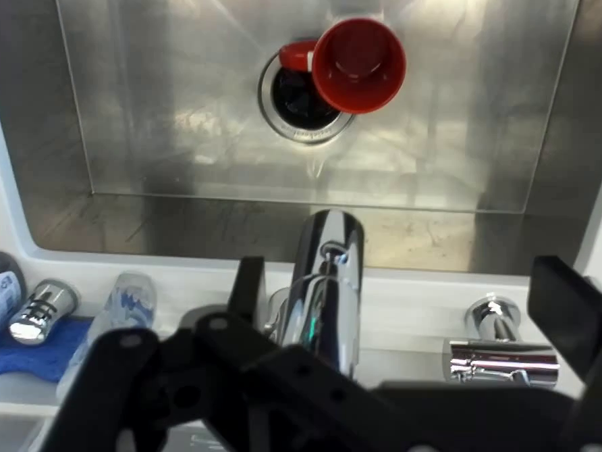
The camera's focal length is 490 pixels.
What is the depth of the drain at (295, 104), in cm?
58.9
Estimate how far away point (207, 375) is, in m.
0.11
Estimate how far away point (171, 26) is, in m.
0.56
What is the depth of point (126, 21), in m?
0.56
